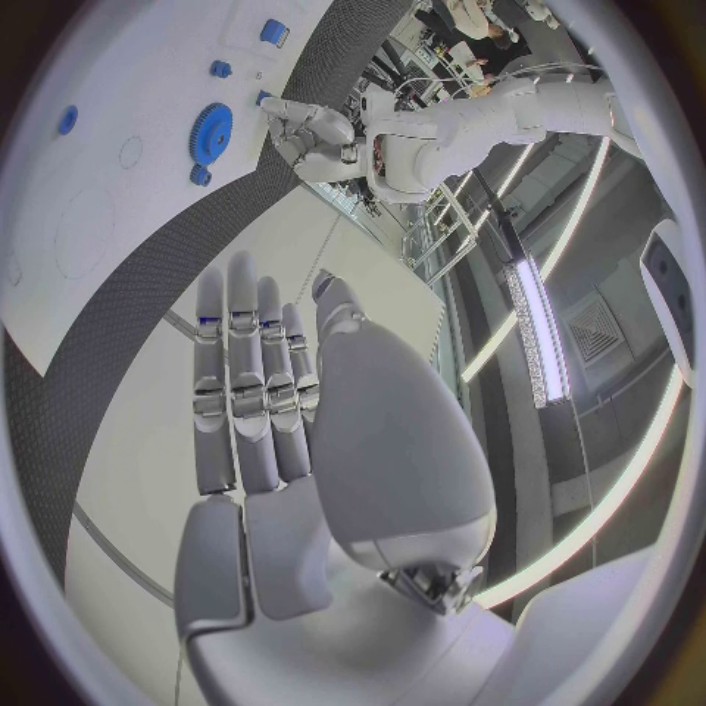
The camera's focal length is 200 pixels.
What distance separates the point at (290,216) from the camera? Measure in centimetres.
About 103.5 cm
What distance separates the point at (505,452) from the camera? Measure in centimetres.
About 157.4 cm
What distance separates the point at (280,212) from the camera? Measure in centimetres.
About 102.0 cm
